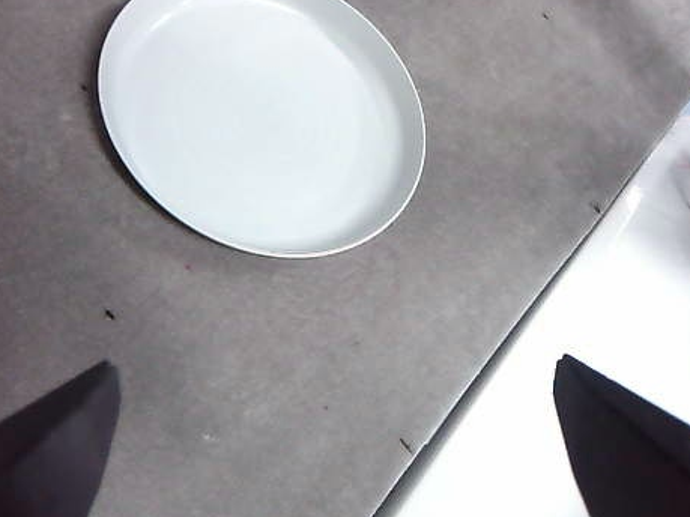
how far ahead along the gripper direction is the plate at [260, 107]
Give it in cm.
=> 28.3 cm
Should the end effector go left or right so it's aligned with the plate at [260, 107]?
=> left
